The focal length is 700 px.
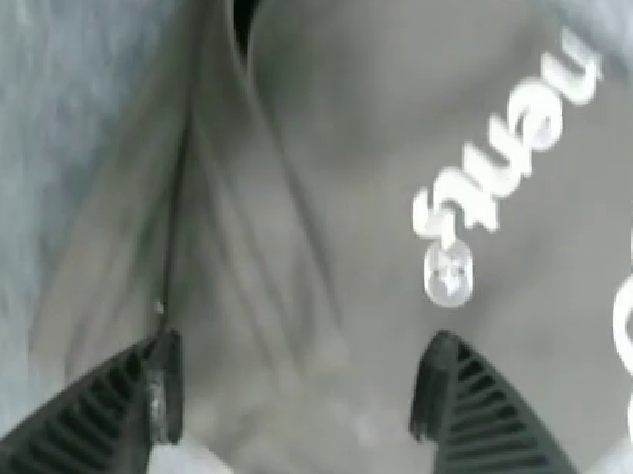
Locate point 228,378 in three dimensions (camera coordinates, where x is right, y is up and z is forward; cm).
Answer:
(-2.6, -4.3, 21.2)

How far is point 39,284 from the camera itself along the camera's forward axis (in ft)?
0.682

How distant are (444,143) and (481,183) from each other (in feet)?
0.053

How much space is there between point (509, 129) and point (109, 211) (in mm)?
119

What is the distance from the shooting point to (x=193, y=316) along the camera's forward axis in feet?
0.680

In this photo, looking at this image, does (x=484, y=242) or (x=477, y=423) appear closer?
(x=477, y=423)

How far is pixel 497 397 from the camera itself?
0.110 meters

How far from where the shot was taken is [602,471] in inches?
9.33

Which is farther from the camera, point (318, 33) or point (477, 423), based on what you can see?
point (318, 33)

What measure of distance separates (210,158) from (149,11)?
0.149 feet

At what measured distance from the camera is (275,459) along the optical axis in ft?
0.730

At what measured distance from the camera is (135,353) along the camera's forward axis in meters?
0.117

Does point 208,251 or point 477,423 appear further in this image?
point 208,251

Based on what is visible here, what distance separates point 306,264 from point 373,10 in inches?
2.95

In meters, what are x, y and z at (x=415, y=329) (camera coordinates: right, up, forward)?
(0.029, -0.027, 0.213)

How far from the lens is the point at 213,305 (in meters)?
0.207

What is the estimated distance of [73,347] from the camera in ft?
0.693

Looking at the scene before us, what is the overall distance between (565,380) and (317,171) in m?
0.100

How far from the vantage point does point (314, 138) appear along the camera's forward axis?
20.3 cm

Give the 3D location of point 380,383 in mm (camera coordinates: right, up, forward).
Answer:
(19, -44, 217)

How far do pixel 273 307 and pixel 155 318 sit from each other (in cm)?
3.6
